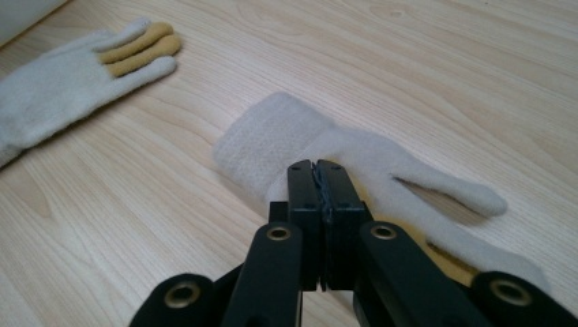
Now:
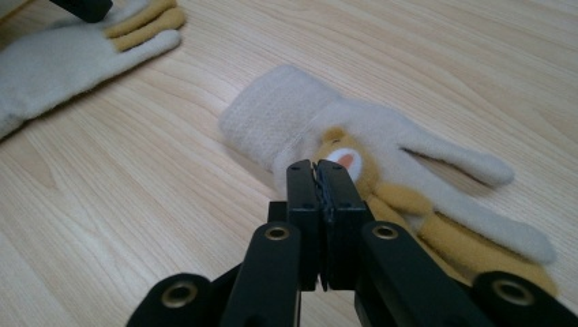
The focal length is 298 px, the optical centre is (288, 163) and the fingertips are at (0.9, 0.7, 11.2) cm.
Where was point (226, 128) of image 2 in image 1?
[220, 158]
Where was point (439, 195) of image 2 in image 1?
[432, 226]
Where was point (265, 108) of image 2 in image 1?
[257, 138]
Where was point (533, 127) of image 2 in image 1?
[527, 154]
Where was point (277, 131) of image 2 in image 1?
[270, 162]
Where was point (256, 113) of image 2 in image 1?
[249, 144]
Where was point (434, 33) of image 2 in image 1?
[427, 57]
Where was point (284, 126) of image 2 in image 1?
[276, 157]
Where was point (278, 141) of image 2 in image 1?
[271, 172]
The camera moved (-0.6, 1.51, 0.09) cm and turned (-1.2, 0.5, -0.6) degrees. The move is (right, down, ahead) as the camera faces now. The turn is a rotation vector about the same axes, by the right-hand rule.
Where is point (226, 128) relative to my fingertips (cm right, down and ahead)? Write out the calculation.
Match in image 1: (220, 158)
Lens distortion: small
Corrected for the turn = (220, 158) rotated by (1.2, -0.5, 0.6) degrees = (217, 151)
Shift in y = 151 - 128 = 23 px
Pixels from centre = 151 - 163 = -12 px
Depth = (focal length * move down - pixels from centre * move ahead) / shift = (298 * 1.51 - (-12) * 0.09) / 23 = (449.98 - (-1.08)) / 23 = 451.06 / 23 = 19.6 cm
Right of the camera = (x - centre x) * depth / focal length = (226 - 288) * 19.6 / 298 = -4.1 cm
Down from the camera = (y - centre y) * depth / focal length = (128 - 163) * 19.6 / 298 = -2.3 cm
Offset = (right, down, depth) - fingertips = (-4.1, -2.3, 19.6) - (0.9, 0.7, 11.2) = (-5.0, -3.0, 8.4) cm
Would the fingertips close on that exact spot? no
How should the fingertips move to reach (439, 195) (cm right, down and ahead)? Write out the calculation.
Match in image 1: (432, 226)
Lens distortion: small
Corrected for the turn = (432, 226) rotated by (1.2, -0.5, 0.6) degrees = (428, 221)
Shift in y = 221 - 195 = 26 px
Pixels from centre = 221 - 163 = 58 px
Depth = (focal length * move down - pixels from centre * move ahead) / shift = (298 * 1.51 - 58 * 0.09) / 26 = (449.98 - 5.22) / 26 = 444.76 / 26 = 17.1 cm
Right of the camera = (x - centre x) * depth / focal length = (439 - 288) * 17.1 / 298 = 8.7 cm
Down from the camera = (y - centre y) * depth / focal length = (195 - 163) * 17.1 / 298 = 1.8 cm
Offset = (right, down, depth) - fingertips = (8.7, 1.8, 17.1) - (0.9, 0.7, 11.2) = (7.8, 1.1, 5.9) cm
Would the fingertips close on that exact spot? no
